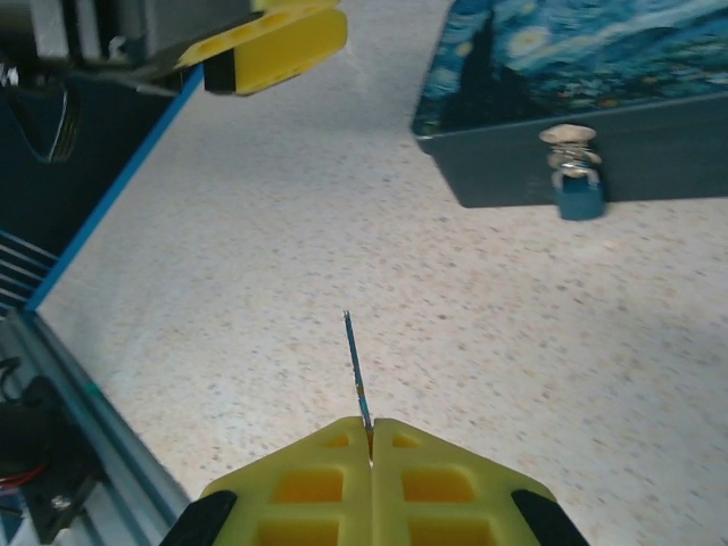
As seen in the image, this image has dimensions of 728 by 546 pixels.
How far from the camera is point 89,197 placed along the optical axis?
684 mm

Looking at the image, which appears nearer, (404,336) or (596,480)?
(596,480)

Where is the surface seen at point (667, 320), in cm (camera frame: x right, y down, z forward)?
(14.6, 2.1, 21.4)

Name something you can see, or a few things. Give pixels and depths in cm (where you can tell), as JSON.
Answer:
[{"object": "thin grey metal key", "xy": [355, 363]}, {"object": "speckled desk", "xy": [261, 251], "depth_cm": 40.4}, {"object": "swirl-painted blue-and-yellow rectangular tin", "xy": [603, 57], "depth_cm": 21.2}]

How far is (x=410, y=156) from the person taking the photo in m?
0.361

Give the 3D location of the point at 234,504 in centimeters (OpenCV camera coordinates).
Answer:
(-1.8, 3.1, 6.1)

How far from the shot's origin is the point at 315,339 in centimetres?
32.2

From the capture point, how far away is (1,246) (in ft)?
2.033

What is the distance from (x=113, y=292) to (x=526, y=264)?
0.460 metres

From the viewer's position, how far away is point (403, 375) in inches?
10.73

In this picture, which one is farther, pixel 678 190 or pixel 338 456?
pixel 678 190

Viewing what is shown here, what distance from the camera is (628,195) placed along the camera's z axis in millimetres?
245

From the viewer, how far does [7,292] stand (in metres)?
0.638

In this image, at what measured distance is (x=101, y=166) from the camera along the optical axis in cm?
68.7

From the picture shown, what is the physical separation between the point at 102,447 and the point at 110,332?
0.427ft

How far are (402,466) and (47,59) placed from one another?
168 mm

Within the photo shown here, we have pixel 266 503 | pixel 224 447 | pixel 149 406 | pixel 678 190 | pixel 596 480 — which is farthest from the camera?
pixel 149 406

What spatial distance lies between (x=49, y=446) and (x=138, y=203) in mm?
318
